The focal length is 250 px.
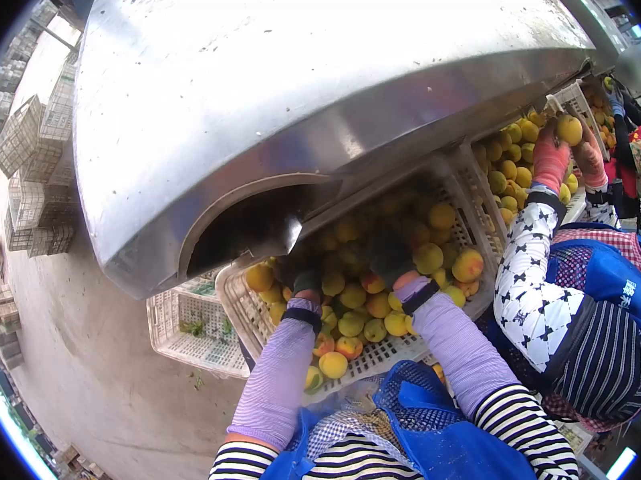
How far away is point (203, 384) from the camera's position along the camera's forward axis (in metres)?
1.51

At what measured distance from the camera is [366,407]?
12.11 inches

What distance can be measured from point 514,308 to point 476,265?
18.8cm

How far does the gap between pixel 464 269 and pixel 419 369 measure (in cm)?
22.3

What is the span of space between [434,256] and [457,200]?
0.13 m

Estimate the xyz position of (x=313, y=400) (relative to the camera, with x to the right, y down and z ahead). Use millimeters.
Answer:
(-19, 364, 471)

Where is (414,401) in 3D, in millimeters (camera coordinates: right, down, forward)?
(140, 246, 293)

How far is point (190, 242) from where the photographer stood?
14.2 centimetres

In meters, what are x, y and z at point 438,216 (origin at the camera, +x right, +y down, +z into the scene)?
(0.257, -0.051, 0.489)

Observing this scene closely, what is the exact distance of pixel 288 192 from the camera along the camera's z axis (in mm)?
329

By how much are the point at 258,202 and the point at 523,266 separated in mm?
396

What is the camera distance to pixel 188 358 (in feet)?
3.08

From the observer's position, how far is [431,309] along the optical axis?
1.104 feet

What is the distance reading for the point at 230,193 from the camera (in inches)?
5.33

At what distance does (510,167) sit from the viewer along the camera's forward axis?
1.918ft

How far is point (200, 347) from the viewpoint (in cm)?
105.6

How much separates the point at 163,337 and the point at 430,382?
3.942ft

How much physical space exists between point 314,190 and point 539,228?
35.2 centimetres
